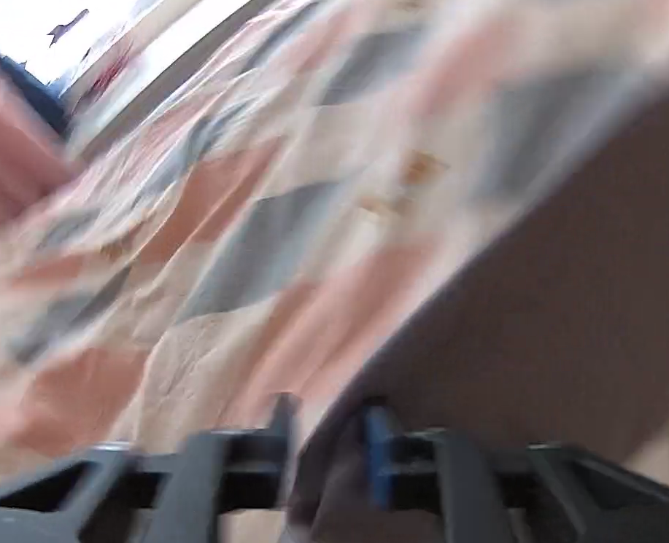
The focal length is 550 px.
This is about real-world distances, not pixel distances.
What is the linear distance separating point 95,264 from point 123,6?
187.2 cm

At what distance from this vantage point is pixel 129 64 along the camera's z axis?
178.8 centimetres

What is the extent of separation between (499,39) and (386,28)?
18.3 centimetres

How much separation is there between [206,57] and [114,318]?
4.051 ft

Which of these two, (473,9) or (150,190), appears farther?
(150,190)

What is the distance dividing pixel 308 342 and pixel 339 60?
37.6 cm

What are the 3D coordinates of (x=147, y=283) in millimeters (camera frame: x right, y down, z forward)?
(-179, 12, 498)

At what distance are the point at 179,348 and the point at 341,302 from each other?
0.145 m

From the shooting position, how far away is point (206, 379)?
375mm

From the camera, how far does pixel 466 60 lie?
452 millimetres

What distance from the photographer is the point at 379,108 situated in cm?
47.8

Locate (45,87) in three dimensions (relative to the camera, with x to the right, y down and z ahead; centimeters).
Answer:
(-97.5, -62.6, 157.4)

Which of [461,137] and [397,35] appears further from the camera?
[397,35]

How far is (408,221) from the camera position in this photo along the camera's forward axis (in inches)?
14.67

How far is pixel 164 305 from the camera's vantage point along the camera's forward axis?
461 millimetres

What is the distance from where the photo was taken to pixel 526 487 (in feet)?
0.280

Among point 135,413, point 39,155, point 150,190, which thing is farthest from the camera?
point 39,155

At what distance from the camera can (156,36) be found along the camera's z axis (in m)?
1.904

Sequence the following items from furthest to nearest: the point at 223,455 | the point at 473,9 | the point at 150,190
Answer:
the point at 150,190
the point at 473,9
the point at 223,455

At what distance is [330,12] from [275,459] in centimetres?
72.5

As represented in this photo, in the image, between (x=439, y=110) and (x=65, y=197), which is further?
(x=65, y=197)

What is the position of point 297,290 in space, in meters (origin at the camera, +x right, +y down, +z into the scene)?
(-0.026, 0.013, 0.385)

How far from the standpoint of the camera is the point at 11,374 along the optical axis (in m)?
0.463
